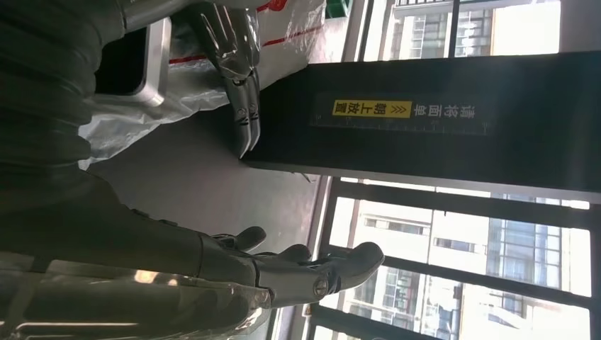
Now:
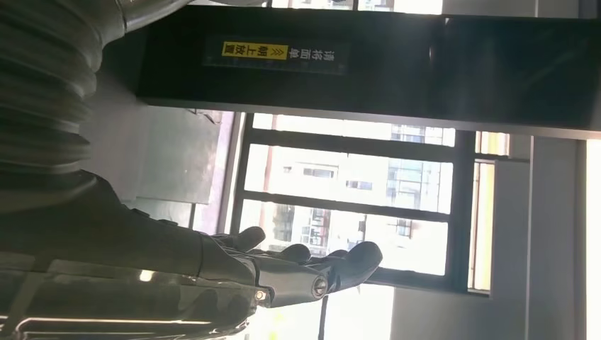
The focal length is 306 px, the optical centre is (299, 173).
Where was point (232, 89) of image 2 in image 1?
[343, 152]
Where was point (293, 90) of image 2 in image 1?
[420, 154]
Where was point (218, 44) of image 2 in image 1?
[328, 104]
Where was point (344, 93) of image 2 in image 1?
[491, 158]
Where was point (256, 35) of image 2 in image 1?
[372, 92]
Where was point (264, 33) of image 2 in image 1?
[381, 89]
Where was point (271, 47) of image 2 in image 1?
[390, 104]
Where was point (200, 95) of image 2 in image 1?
[306, 158]
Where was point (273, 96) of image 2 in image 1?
[394, 161]
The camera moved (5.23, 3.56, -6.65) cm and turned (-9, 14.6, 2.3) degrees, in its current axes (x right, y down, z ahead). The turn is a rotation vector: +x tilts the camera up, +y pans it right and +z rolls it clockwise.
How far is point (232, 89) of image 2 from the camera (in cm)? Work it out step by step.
Match in image 1: (343, 152)
Lens distortion: small
Without the rotation = (343, 152) rotated by (9, -14.6, -2.3) degrees = (263, 102)
Shift in x = 263 - 232 = 31 px
Pixels from centre = 263 - 299 = -36 px
Depth = (focal length * move right - pixels from centre * move ahead) / shift = (306 * 5.23 - (-36) * (-6.65)) / 31 = (1600.38 - 239.4) / 31 = 1360.98 / 31 = 43.9 cm
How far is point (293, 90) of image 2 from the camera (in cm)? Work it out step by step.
Match in image 1: (420, 154)
Lens distortion: small
Without the rotation = (420, 154) rotated by (9, -14.6, -2.3) degrees = (336, 104)
Shift in x = 336 - 293 = 43 px
Pixels from centre = 336 - 299 = 37 px
Depth = (focal length * move right - pixels from centre * move ahead) / shift = (306 * 5.23 - 37 * (-6.65)) / 43 = (1600.38 - (-246.05)) / 43 = 1846.43 / 43 = 42.9 cm
